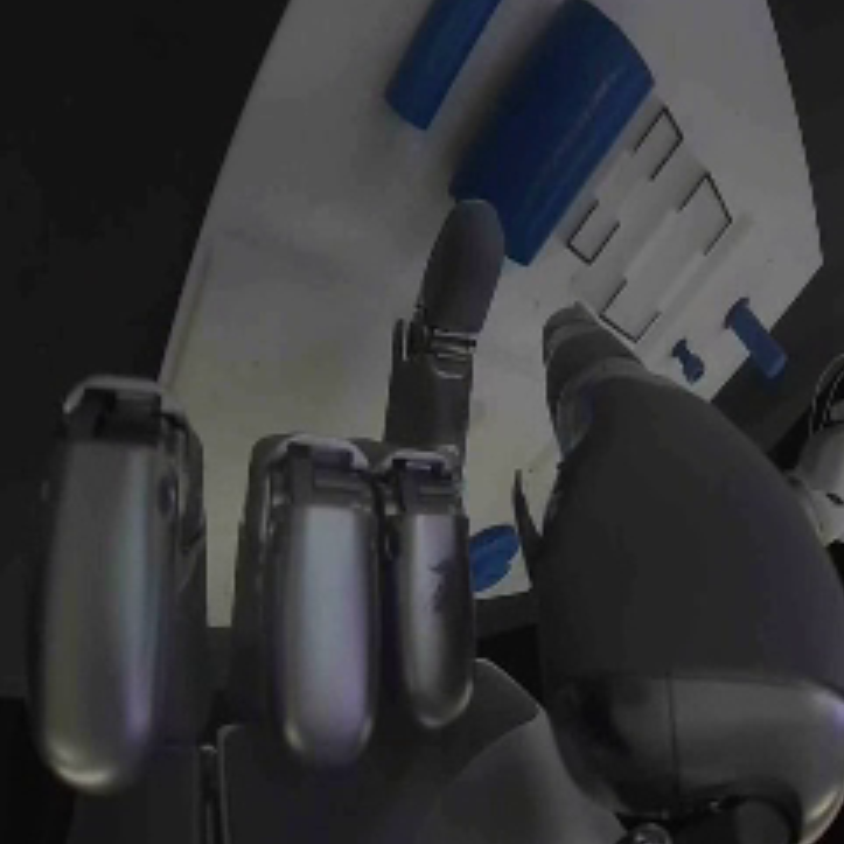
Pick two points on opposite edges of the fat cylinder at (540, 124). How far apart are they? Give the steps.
Physical span: about 3.1 cm
Opposite edges: (499, 96), (597, 164)
Span in the image = sqrt((597 - 499)^2 + (164 - 96)^2) = 119 px
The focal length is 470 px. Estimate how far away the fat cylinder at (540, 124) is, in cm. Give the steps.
Distance from the camera = focal length * physical span / span in the image = 470 * 3.1 / 119 = 12.2 cm
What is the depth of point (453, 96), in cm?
12.8
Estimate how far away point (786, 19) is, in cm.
15.2
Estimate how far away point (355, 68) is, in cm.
11.2
